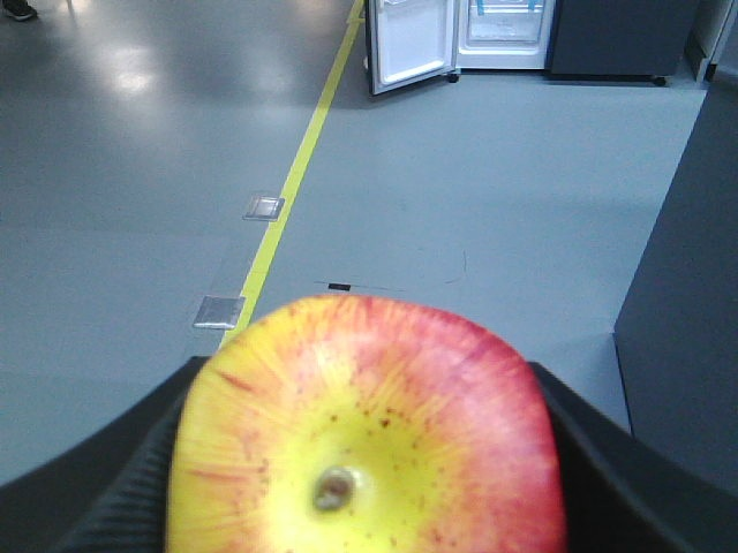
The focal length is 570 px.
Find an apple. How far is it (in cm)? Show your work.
Position in the image: (360, 423)
Edges: (180, 423), (549, 423)
Apparent span = 549 − 180 = 369 px
Real span ≈ 5.9 cm
Depth = focal length × real span ÷ apparent span = 570 × 5.9 ÷ 369 = 9.1 cm
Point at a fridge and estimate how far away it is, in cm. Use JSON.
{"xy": [419, 39], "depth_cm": 224.1}
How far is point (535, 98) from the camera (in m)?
2.297
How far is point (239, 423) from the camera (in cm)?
8.9
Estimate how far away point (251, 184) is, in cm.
201.4
